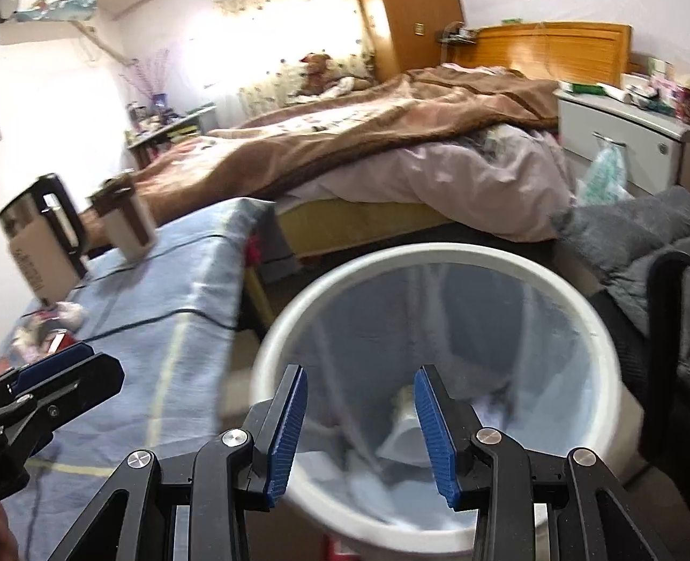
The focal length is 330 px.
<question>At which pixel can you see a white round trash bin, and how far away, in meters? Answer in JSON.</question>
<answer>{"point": [602, 341], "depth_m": 0.17}</answer>
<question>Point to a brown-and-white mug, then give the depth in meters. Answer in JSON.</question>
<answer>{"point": [128, 223], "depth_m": 0.40}</answer>
